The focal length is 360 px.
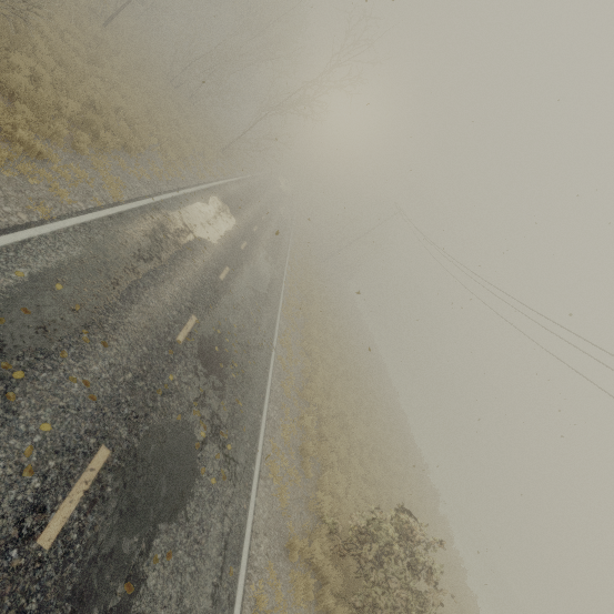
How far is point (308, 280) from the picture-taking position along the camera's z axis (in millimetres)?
29781

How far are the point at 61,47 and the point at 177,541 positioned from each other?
1677 cm

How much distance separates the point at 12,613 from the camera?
3.82 metres

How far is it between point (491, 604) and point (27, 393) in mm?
33669

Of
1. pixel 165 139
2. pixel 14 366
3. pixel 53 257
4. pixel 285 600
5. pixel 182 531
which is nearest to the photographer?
pixel 14 366

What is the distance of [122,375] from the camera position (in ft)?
22.2

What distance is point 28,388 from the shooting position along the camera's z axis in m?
5.13

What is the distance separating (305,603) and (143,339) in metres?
6.98

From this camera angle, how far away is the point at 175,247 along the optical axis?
11.7 metres

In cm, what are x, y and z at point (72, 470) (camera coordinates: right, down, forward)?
(-327, 227, 508)

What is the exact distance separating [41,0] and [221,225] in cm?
988

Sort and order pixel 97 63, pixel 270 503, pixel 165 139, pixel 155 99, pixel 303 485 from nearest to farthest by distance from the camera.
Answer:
pixel 270 503, pixel 303 485, pixel 97 63, pixel 165 139, pixel 155 99

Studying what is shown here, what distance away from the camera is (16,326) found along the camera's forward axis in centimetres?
548

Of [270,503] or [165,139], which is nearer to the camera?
[270,503]

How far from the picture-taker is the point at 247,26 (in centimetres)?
2404

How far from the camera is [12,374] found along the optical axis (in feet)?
16.5

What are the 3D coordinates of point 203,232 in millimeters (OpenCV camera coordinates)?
(-4308, -3127, 14657)

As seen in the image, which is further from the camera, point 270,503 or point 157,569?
point 270,503

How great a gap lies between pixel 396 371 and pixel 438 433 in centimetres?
1426
